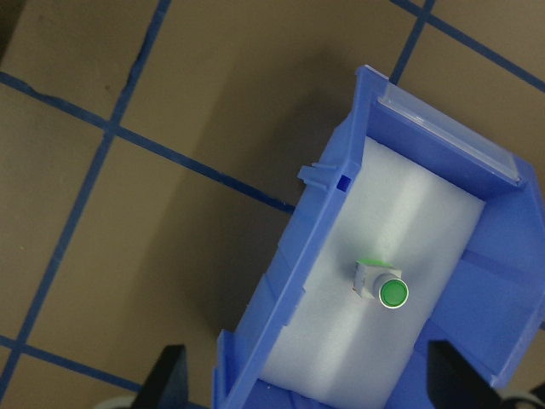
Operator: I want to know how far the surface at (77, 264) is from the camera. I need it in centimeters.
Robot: 39.2 centimeters
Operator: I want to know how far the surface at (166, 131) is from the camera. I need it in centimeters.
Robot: 38.6 centimeters
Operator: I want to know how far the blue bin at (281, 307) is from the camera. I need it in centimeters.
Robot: 28.1 centimeters
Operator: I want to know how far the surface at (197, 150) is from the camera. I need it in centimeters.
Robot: 39.3 centimeters
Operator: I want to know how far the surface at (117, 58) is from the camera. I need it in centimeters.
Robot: 37.2 centimeters
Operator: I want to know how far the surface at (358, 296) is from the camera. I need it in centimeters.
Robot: 41.3 centimeters
